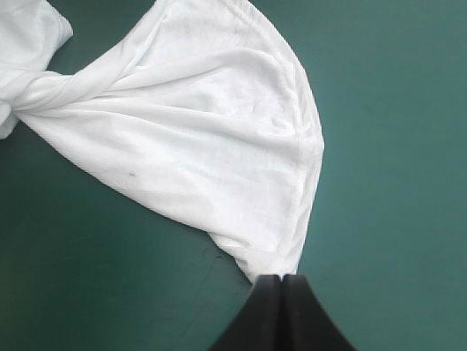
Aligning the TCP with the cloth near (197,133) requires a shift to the left.
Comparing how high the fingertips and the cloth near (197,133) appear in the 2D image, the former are lower.
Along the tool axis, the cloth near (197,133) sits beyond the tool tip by 31 cm.
